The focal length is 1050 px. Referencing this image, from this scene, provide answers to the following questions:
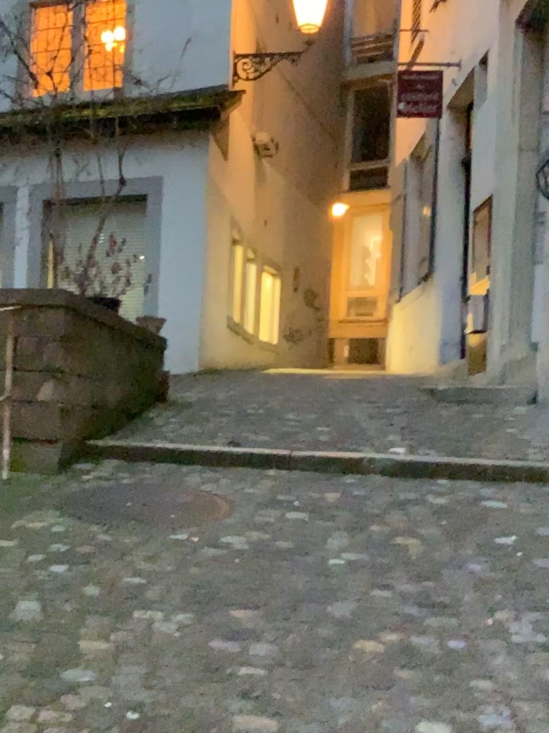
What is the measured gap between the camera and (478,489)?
15.6 ft

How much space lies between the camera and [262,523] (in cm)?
415

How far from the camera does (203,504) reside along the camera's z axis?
14.3ft

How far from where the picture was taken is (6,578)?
11.0 feet

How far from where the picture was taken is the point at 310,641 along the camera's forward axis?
3.01 metres

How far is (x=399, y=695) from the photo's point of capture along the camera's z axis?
2708 mm

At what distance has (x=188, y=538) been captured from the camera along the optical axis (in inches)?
154

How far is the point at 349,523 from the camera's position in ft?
13.8
